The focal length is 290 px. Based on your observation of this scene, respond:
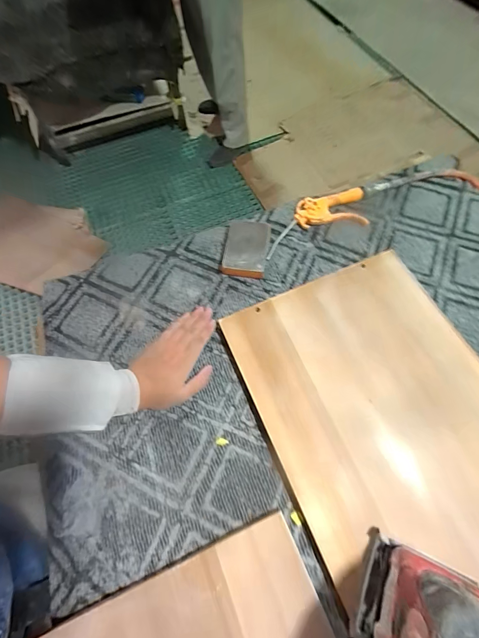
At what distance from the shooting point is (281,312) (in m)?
0.45

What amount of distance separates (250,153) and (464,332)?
1.70 m

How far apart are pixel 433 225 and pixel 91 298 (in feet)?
2.07

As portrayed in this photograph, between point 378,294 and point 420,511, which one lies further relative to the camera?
point 378,294

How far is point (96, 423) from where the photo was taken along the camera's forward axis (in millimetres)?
368

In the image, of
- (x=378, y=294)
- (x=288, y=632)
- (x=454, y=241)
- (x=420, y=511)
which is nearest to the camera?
(x=288, y=632)

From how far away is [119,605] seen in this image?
12.98 inches

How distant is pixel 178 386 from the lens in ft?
1.38

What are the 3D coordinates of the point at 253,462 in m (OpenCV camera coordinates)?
(0.018, 0.195, 0.398)

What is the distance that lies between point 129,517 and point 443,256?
63.1cm

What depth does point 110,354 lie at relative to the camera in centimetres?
46.9

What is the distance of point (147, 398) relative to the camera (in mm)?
416

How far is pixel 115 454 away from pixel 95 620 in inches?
6.58

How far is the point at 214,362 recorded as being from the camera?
0.46m

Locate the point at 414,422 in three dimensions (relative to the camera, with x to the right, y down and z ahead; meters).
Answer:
(0.239, 0.142, 0.402)

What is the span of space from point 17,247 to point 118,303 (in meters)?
1.66

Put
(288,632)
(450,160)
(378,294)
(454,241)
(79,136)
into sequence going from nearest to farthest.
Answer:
(288,632)
(378,294)
(454,241)
(450,160)
(79,136)

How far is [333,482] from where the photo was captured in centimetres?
37.8

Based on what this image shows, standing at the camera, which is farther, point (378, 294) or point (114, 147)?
point (114, 147)

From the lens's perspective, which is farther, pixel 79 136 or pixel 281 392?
pixel 79 136

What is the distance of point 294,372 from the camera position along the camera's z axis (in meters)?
0.43

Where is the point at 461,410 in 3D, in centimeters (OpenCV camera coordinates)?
(30.2, 12.5, 40.1)

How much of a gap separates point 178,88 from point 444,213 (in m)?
1.88
